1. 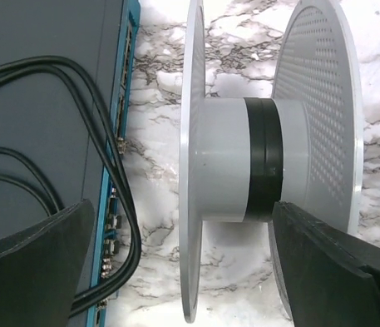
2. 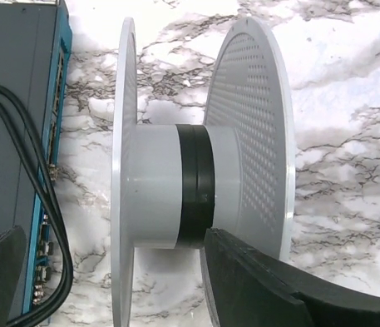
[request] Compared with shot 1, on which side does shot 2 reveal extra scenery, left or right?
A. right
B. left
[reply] A.
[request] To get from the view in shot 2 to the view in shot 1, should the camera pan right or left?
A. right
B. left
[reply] B.
